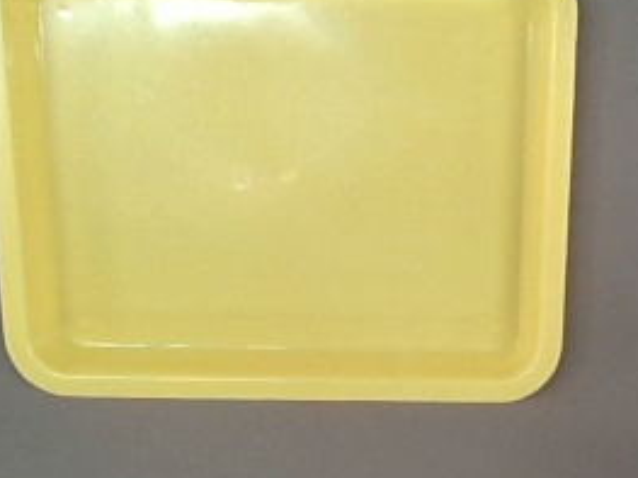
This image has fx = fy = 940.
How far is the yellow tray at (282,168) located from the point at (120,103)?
103 mm.
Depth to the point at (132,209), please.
599 mm.
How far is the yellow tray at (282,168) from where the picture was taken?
584 mm.
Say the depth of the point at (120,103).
591 mm.
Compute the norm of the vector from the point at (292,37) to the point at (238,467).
271 mm.
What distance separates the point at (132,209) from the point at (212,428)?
146 mm.
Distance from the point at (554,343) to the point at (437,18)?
205 mm.
